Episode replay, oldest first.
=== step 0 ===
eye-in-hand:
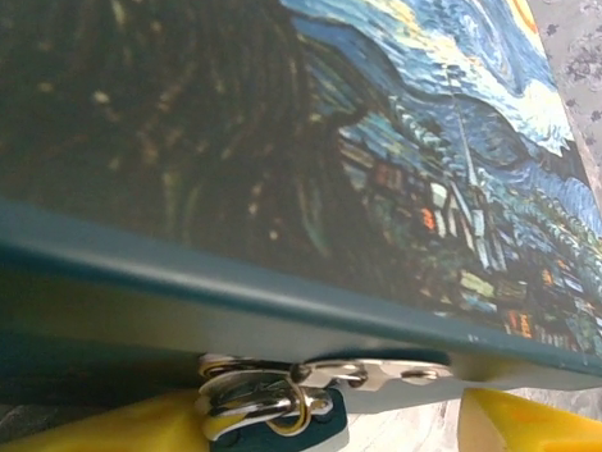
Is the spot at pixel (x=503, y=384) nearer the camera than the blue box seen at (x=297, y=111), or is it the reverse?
the blue box seen at (x=297, y=111)
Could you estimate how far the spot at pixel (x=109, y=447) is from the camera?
approximately 7.2 cm
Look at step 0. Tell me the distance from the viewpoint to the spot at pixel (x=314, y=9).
approximately 6.3 cm
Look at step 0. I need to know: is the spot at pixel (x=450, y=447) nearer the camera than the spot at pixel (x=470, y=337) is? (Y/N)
N
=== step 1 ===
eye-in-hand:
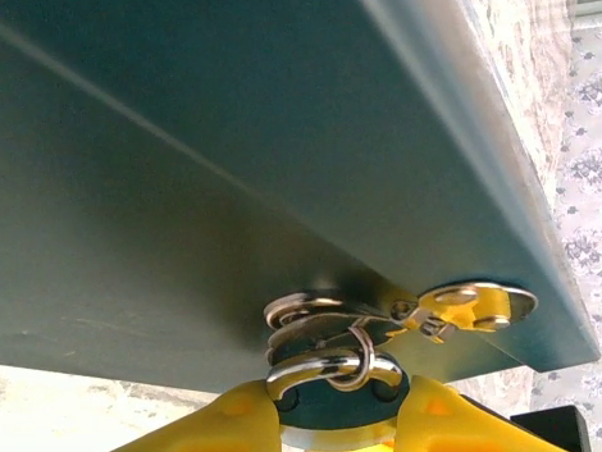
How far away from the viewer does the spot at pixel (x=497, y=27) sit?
approximately 40.4 cm
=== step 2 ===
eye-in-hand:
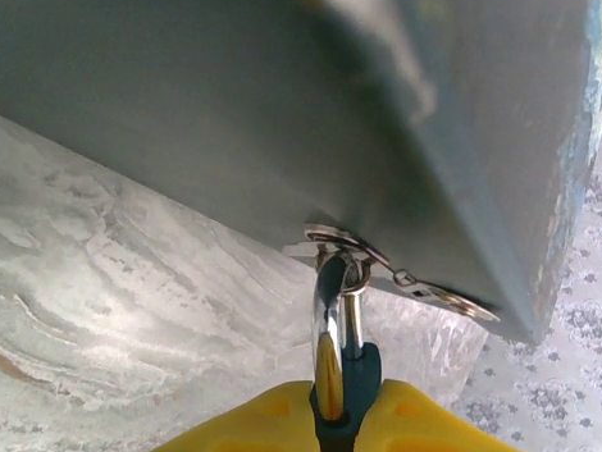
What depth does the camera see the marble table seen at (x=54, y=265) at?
approximately 11.8 cm
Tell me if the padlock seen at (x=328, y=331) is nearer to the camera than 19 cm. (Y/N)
Y
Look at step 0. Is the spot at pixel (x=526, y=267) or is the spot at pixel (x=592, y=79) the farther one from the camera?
the spot at pixel (x=592, y=79)
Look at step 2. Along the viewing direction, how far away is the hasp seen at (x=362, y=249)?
approximately 9.1 cm
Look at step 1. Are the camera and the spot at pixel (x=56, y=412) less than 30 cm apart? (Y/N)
Y
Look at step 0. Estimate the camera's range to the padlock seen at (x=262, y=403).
approximately 7.3 cm
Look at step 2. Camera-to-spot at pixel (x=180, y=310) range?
approximately 15.8 cm
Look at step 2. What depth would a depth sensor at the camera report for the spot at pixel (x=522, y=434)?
approximately 64.3 cm
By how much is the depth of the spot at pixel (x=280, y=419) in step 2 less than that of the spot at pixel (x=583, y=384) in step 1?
56.6 cm
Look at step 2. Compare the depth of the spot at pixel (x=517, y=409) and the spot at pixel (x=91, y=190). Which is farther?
the spot at pixel (x=517, y=409)
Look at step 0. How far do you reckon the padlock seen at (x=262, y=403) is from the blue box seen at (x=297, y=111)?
approximately 4.3 cm
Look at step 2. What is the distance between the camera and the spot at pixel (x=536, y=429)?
approximately 63.7 cm
